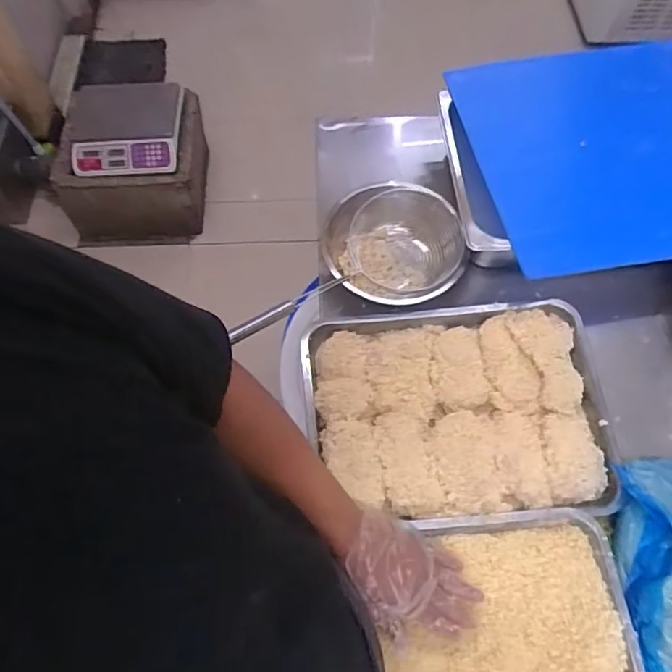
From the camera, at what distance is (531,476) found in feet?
2.12

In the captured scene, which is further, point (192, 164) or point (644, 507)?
point (192, 164)

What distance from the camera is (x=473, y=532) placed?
25.36 inches

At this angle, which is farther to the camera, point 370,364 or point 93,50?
point 93,50

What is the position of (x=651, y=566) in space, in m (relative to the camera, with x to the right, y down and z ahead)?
(0.358, 0.262, 0.610)

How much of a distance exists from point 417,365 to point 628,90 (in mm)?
590

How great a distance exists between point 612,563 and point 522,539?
10.0 cm

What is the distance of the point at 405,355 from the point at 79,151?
1419 millimetres

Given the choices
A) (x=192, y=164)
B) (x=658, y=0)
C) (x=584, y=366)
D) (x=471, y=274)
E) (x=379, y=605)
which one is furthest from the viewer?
(x=658, y=0)

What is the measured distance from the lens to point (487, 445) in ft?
2.17

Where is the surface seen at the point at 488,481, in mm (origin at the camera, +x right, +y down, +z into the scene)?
(180, 172, 634)

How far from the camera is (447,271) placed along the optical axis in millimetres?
774

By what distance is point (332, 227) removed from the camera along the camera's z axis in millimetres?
853

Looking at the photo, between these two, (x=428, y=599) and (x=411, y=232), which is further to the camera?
(x=411, y=232)

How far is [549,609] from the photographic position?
0.61 metres

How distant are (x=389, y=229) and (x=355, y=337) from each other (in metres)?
0.22

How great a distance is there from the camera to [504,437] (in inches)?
26.90

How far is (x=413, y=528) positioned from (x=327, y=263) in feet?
1.32

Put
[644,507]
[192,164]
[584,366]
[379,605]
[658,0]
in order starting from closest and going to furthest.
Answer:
[379,605] < [644,507] < [584,366] < [192,164] < [658,0]

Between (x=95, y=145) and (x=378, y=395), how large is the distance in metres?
1.40

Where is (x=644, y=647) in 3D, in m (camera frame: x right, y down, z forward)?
(0.335, 0.339, 0.585)

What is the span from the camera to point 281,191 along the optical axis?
193.6 centimetres

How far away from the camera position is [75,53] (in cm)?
235.2
